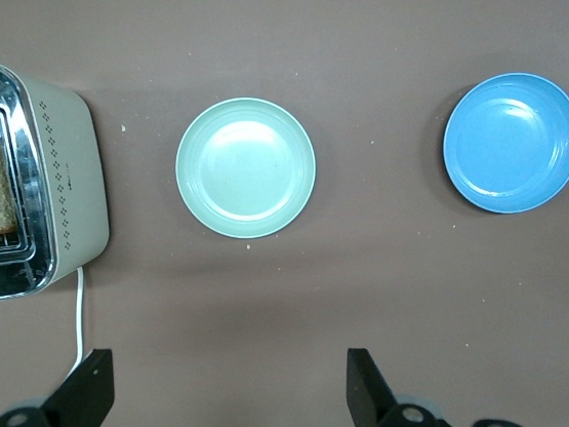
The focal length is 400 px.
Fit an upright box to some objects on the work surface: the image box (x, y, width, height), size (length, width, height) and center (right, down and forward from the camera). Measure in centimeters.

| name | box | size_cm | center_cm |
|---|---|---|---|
| mint green plate | [176, 98, 140, 140] | [19.5, 19.3, 1.9] | [-5.6, -6.4, 57.6] |

